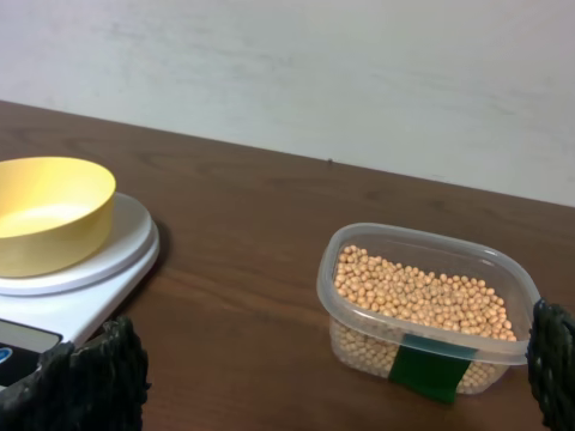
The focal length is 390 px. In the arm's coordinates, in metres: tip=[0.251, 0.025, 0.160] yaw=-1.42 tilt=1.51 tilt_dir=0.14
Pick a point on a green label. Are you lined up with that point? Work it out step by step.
Green label: at (429, 371)
Where the gripper would land if lowered straight down: below the image
Offset right in the image ≈ 0.088 m
Offset up in the image ≈ 0.115 m
Image right, in the arm's axes = (cos(yaw), sin(yaw)) = (cos(-1.42), sin(-1.42)) = (0.150, -0.989)
Image up, in the arm's axes = (-sin(yaw), cos(yaw)) = (0.989, 0.150)
Move = offset right × image right + offset up × image up = 0.088 × (0.150, -0.989) + 0.115 × (0.989, 0.150) = (0.127, -0.070) m
New position = tip + move = (0.251, 0.025) + (0.127, -0.070) = (0.378, -0.045) m
Length of the move = √(0.127² + (-0.070)²) = 0.145 m
Lined up (within 0.02 m)? 0.145 ≥ 0.02, so no
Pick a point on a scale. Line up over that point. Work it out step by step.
Scale: at (13, 316)
Where the gripper would land if lowered straight down: below the image
Offset right in the image ≈ -0.199 m
Offset up in the image ≈ 0.131 m
Image right, in the arm's axes = (cos(yaw), sin(yaw)) = (cos(-1.42), sin(-1.42)) = (0.150, -0.989)
Image up, in the arm's axes = (-sin(yaw), cos(yaw)) = (0.989, 0.150)
Move = offset right × image right + offset up × image up = -0.199 × (0.150, -0.989) + 0.131 × (0.989, 0.150) = (0.100, 0.216) m
New position = tip + move = (0.251, 0.025) + (0.100, 0.216) = (0.351, 0.241) m
Length of the move = √(0.100² + 0.216²) = 0.238 m
Lined up before moving (within 0.02 m)? 0.238 ≥ 0.02, so no
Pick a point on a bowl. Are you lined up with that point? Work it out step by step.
Bowl: at (30, 205)
Where the gripper would land if lowered straight down: below the image
Offset right in the image ≈ -0.241 m
Offset up in the image ≈ 0.224 m
Image right, in the arm's axes = (cos(yaw), sin(yaw)) = (cos(-1.42), sin(-1.42)) = (0.150, -0.989)
Image up, in the arm's axes = (-sin(yaw), cos(yaw)) = (0.989, 0.150)
Move = offset right × image right + offset up × image up = -0.241 × (0.150, -0.989) + 0.224 × (0.989, 0.150) = (0.185, 0.272) m
New position = tip + move = (0.251, 0.025) + (0.185, 0.272) = (0.436, 0.297) m
Length of the move = √(0.185² + 0.272²) = 0.329 m
Lined up (within 0.02 m)? 0.329 ≥ 0.02, so no
